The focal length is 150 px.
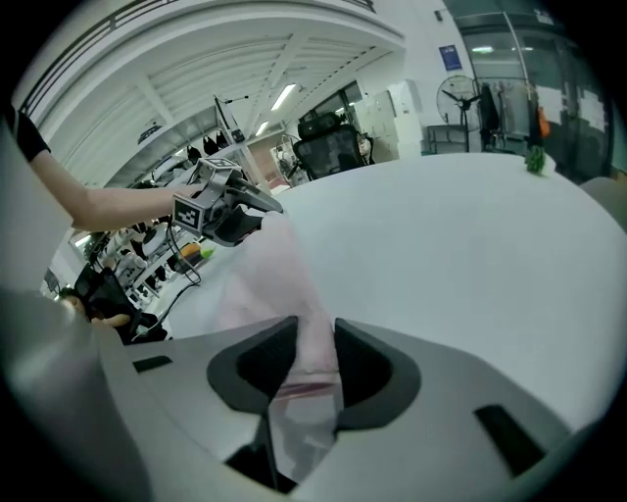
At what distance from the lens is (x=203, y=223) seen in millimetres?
196

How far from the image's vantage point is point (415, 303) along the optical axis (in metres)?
0.10

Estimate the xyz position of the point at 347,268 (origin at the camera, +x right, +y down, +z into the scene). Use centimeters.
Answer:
(3.6, 2.1, 16.1)

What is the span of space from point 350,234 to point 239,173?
229mm

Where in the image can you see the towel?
(285, 285)

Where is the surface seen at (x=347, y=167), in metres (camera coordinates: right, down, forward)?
(0.250, -0.640, 1.052)

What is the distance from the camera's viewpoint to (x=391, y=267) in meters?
0.14

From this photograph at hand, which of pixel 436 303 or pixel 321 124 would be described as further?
pixel 321 124

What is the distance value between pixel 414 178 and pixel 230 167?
0.38m

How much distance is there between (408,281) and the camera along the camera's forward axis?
11.8cm

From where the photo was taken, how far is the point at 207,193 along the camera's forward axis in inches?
7.48

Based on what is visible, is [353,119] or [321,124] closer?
[321,124]

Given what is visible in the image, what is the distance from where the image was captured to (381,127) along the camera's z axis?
90.84 inches

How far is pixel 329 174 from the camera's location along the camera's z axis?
1087mm

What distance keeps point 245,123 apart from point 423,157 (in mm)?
5022

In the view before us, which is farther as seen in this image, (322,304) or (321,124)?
(321,124)

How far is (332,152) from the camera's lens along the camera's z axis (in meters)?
1.02

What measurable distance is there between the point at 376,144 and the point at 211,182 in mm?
3547
